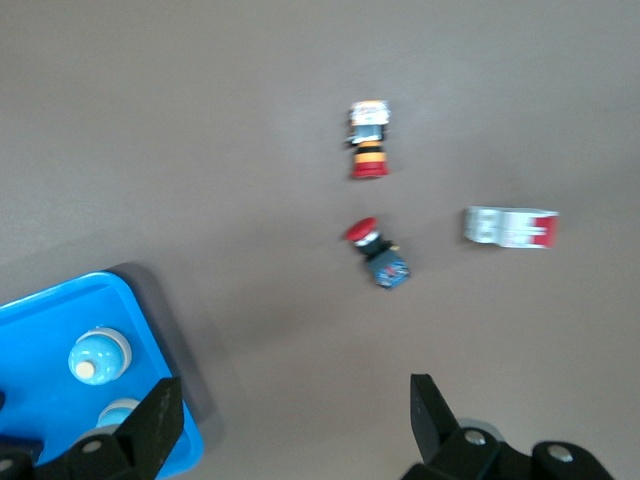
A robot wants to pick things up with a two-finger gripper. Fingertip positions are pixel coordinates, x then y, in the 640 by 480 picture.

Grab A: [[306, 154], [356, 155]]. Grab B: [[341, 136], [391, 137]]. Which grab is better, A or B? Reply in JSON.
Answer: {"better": "B", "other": "finger_hits_object"}

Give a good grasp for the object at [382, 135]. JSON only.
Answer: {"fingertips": [[338, 140], [393, 139]]}

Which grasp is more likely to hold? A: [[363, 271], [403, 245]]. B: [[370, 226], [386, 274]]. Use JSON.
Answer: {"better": "A", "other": "too_narrow"}

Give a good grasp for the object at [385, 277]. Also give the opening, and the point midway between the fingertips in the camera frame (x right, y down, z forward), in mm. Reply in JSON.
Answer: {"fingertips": [[356, 265], [400, 236]], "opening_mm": 59, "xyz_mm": [64, 11, 439]}

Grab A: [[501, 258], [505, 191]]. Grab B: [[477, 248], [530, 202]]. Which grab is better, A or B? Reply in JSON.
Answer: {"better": "A", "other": "slips"}

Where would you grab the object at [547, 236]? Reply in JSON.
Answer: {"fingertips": [[504, 251], [510, 199]]}

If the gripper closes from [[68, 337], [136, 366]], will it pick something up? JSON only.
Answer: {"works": true}

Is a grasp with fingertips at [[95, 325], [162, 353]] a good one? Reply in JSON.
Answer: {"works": false, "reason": "slips"}

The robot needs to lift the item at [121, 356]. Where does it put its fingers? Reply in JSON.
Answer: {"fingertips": [[76, 328], [127, 381]]}

